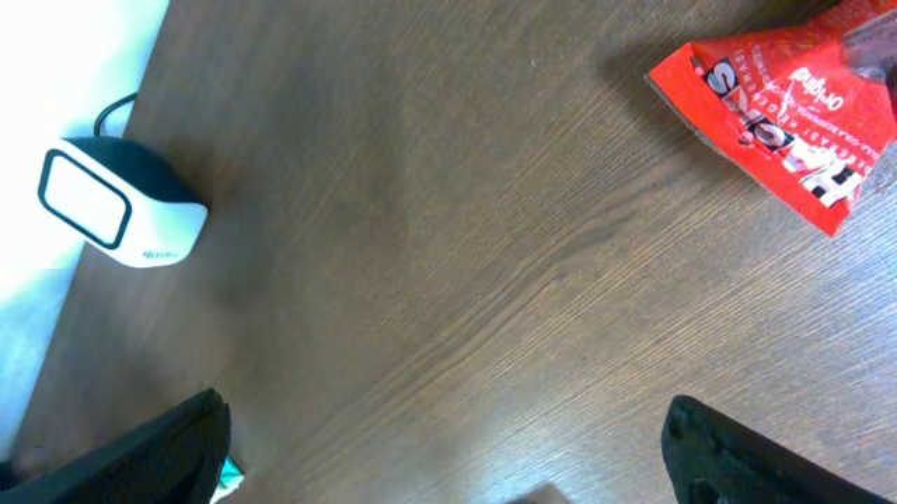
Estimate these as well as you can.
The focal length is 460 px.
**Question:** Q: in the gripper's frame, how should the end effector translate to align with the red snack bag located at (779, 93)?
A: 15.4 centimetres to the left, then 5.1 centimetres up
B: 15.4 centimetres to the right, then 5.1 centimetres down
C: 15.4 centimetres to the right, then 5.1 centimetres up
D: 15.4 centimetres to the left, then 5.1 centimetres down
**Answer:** C

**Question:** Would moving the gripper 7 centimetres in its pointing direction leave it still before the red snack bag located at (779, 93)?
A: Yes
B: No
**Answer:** A

